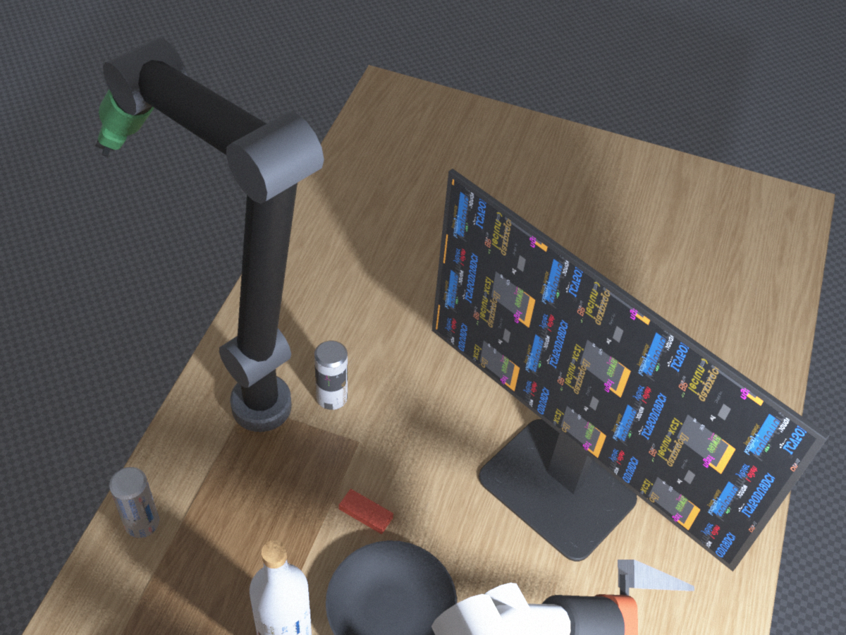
- Tell me which of pixel column 537, row 449 and the bottle at column 280, row 595 sits nearer to the lens.
- the bottle at column 280, row 595
- The can at column 135, row 502 is how far from the camera?
- 5.0 ft
- Identify whichever of pixel column 837, row 295 and the monitor at column 607, row 394 lies farther from the camera.
- pixel column 837, row 295
- Which one is more in the foreground, pixel column 541, row 535 or pixel column 101, row 92?
- pixel column 541, row 535
- What is the depth value of pixel column 739, row 401?
- 4.1 ft
